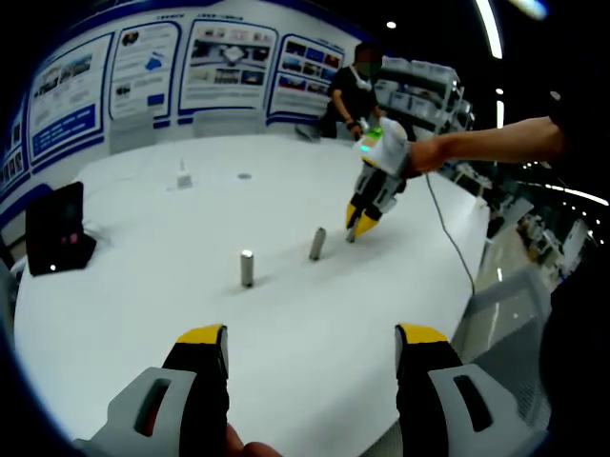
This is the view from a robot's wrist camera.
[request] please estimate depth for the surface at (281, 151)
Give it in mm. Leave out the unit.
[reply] 793
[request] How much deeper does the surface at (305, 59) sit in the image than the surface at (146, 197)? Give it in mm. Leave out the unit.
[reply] 1389
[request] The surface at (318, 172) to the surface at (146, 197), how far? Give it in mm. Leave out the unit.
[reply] 528
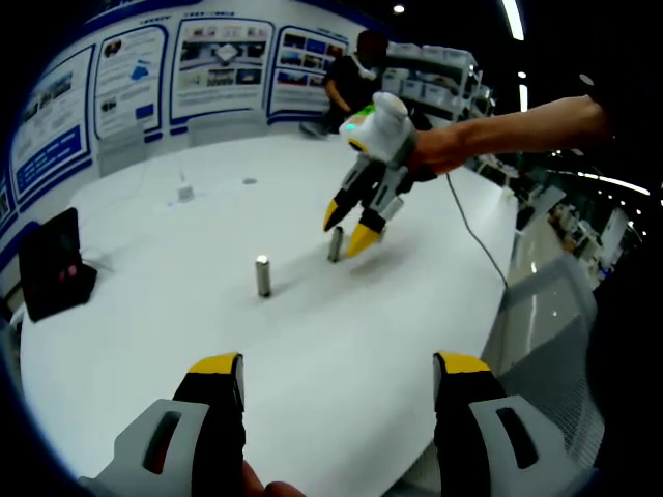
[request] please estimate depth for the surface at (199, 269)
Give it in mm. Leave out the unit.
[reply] 269
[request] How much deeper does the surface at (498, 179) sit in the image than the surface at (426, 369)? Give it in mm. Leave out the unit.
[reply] 3937
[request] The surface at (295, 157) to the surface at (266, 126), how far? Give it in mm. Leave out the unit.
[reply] 493
